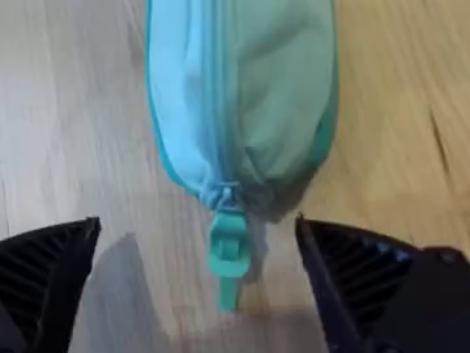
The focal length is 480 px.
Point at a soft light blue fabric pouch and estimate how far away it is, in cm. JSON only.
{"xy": [242, 37], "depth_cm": 15.6}
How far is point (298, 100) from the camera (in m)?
0.179
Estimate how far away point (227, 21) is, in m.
0.153
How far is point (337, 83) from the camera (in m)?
0.220
